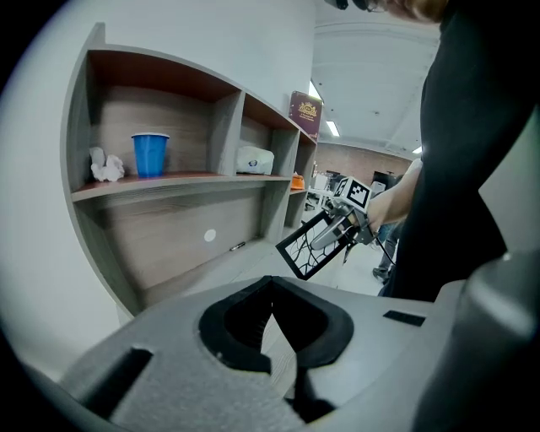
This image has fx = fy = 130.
Query: Assess if the spot at (360, 118) is at a larger distance from the camera than the table at (229, 271).
Result: Yes
Query: Between the spot at (348, 215) and the table at (229, 271), how far is it? Tell me briefly.
Result: Roughly 1.4 ft.
Query: Estimate, in the real 3D scene, the distance from the spot at (321, 139) to the spot at (170, 257). Tell me briefly.
Result: approx 19.3 ft
Query: Checking: how far is the spot at (163, 176) from my camera right now? Tell me briefly.
Result: Approximately 0.6 ft.
Query: In this image, which is closer: the spot at (380, 170) or the spot at (330, 146)? Tell me briefly.
Result: the spot at (380, 170)
Query: Please report the distance between the lens and the spot at (170, 257). Tell me briefly.
Result: Depth: 1.1 ft.
